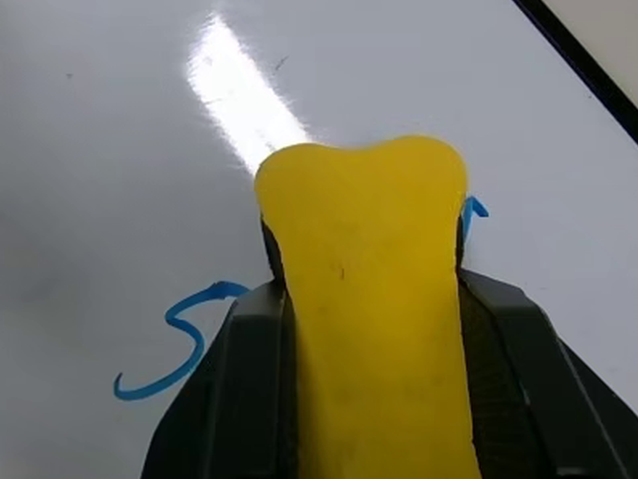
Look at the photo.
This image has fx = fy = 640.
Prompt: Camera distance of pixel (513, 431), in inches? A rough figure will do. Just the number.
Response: 3

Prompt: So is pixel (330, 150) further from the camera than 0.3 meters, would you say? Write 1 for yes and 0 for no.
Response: 0

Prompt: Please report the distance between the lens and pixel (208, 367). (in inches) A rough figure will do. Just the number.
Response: 3

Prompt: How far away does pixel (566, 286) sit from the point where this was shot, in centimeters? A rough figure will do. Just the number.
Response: 12

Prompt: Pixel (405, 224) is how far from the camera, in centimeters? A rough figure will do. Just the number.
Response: 10

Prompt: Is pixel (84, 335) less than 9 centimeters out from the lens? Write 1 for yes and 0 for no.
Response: 0

